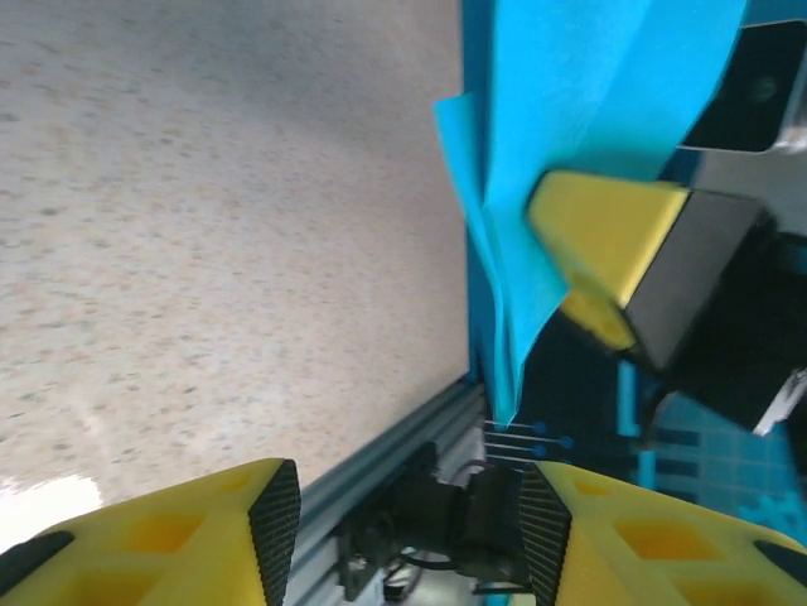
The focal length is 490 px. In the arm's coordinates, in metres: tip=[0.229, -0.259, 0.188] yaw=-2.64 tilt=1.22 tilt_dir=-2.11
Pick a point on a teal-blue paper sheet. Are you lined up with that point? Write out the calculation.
Teal-blue paper sheet: pixel (584, 85)
Where the gripper would land if lowered vertically: left of the picture
Error right in the picture ≈ 0.058 m
Error up in the picture ≈ 0.096 m
Picture right, in the arm's axes = (cos(yaw), sin(yaw)) = (cos(-2.64), sin(-2.64)) = (-0.877, -0.481)
Picture up, in the arm's axes = (-sin(yaw), cos(yaw)) = (0.481, -0.877)
Move = error right × picture right + error up × picture up = 0.058 × (-0.877, -0.481) + 0.096 × (0.481, -0.877) = (-0.005, -0.112) m
New position = tip + move = (0.229, -0.259) + (-0.005, -0.112) = (0.224, -0.371) m
Length of the move = √((-0.005)² + (-0.112)²) = 0.112 m
Lined up (within 0.02 m)? 0.112 ≥ 0.02, so no
